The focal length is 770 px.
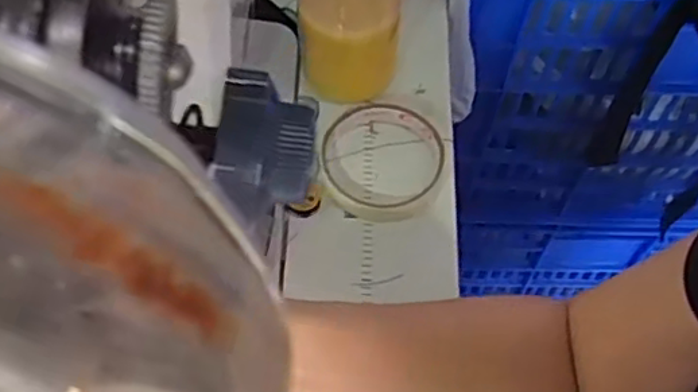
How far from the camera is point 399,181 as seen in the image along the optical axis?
523 millimetres

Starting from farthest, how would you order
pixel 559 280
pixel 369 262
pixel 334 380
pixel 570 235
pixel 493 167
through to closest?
pixel 559 280 → pixel 570 235 → pixel 493 167 → pixel 369 262 → pixel 334 380

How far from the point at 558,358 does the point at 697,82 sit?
396 millimetres

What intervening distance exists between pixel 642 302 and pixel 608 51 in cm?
34.7

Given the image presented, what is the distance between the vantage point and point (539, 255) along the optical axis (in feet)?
3.253

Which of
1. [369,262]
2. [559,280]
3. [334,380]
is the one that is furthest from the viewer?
[559,280]

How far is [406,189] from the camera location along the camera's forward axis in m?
0.518

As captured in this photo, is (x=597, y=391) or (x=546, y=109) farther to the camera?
(x=546, y=109)

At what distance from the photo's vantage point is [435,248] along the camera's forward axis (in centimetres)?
52.6

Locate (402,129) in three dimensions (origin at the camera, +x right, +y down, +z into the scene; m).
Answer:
(0.037, -0.046, 0.539)

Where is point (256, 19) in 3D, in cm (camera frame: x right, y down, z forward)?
(-7.0, -13.3, 57.8)

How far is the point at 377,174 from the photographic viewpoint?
52.5 cm

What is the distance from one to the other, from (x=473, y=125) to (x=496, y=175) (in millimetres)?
100

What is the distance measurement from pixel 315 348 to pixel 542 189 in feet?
1.900

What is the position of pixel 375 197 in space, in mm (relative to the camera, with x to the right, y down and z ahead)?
(18, 1, 513)

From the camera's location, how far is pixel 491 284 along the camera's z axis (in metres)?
1.058

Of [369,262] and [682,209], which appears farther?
[682,209]

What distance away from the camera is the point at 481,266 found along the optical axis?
39.49 inches

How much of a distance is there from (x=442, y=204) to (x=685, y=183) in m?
0.428

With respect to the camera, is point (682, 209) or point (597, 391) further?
point (682, 209)

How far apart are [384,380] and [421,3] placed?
345 mm

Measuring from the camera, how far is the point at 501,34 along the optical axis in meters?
0.634

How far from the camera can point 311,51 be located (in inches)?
21.23
